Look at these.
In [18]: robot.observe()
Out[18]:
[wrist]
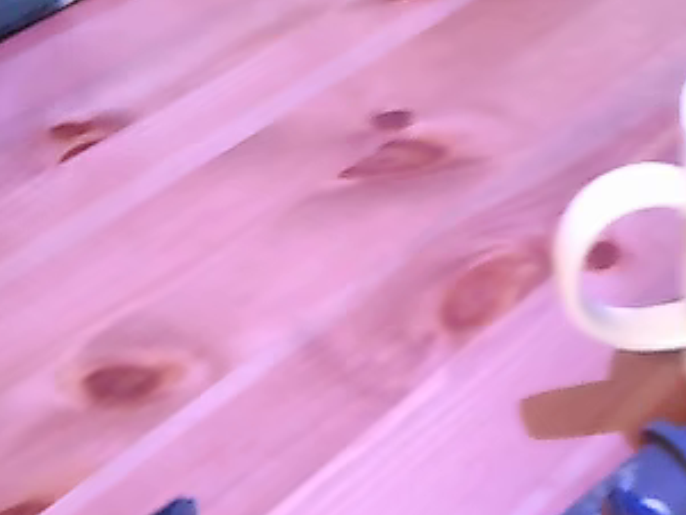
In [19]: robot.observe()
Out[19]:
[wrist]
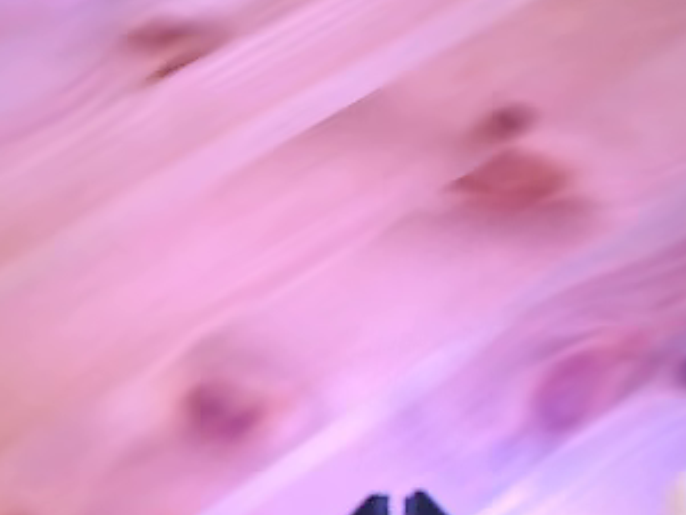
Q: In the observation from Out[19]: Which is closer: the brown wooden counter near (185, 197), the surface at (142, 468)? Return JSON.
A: {"value": "surface at (142, 468)"}
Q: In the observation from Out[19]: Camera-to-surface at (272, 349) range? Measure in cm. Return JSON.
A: {"value_cm": 32.0}
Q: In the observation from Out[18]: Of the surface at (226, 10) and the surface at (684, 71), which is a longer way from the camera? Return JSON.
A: {"value": "surface at (226, 10)"}
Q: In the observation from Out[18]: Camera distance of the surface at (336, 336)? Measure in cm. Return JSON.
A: {"value_cm": 30.8}
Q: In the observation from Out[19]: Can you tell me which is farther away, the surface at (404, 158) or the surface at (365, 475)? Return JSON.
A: {"value": "surface at (404, 158)"}
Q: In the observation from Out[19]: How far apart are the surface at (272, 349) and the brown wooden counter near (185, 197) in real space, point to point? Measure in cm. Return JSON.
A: {"value_cm": 6.3}
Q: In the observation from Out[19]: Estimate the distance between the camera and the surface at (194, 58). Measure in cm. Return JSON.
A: {"value_cm": 37.7}
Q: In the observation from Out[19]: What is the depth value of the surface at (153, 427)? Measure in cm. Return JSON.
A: {"value_cm": 30.4}
